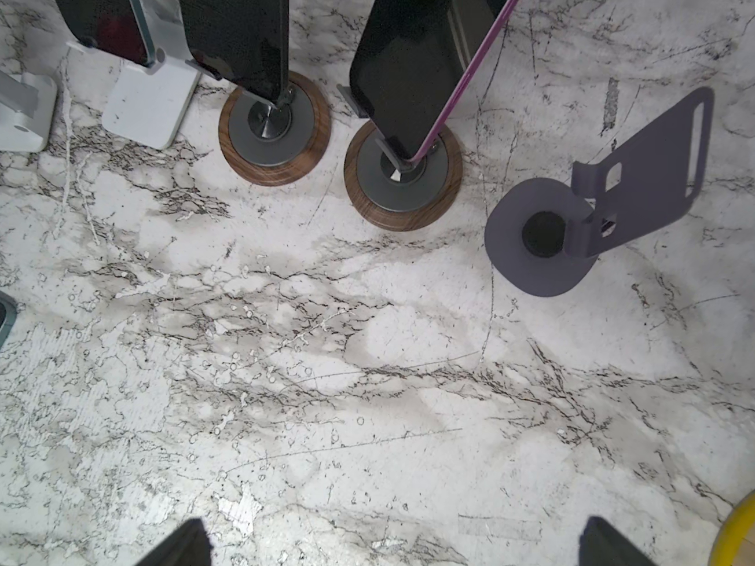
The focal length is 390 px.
Which direction of camera yaw, right or left, would bring the black phone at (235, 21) closer to the middle of the image?
=> Left
If you stood behind the camera looking the way it points, which hand would be on the side of the black phone: left or right?
=> Left
